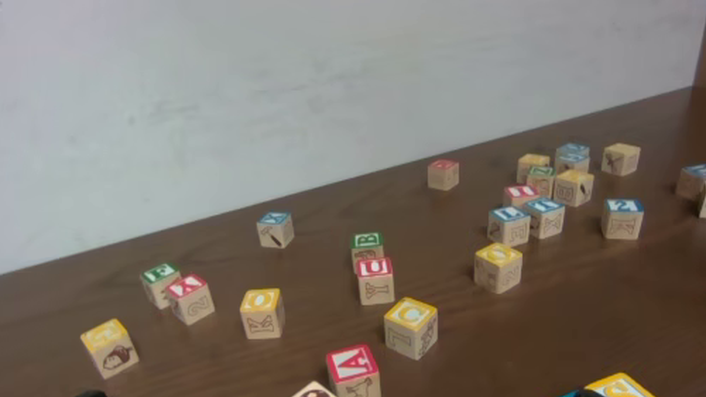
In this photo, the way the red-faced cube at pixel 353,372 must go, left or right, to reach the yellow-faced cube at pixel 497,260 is right.
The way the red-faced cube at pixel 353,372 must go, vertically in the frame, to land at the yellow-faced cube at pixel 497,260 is up.
